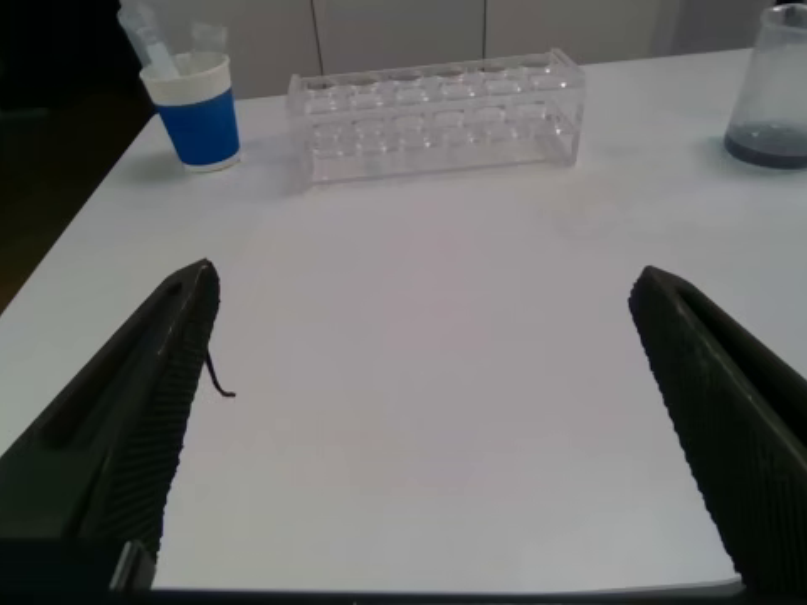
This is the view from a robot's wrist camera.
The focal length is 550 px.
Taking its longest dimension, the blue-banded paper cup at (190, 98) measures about 4 inches.
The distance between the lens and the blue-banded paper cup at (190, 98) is 18 inches.
